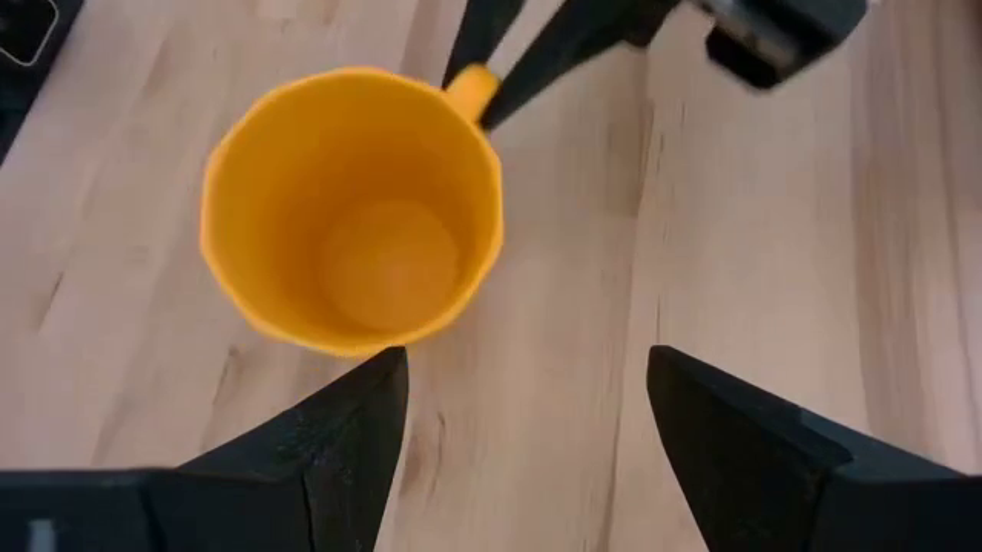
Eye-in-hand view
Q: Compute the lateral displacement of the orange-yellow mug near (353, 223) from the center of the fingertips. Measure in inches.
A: 2.9 in left.
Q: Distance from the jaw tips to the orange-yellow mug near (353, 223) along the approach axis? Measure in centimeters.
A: About 13.1 cm.
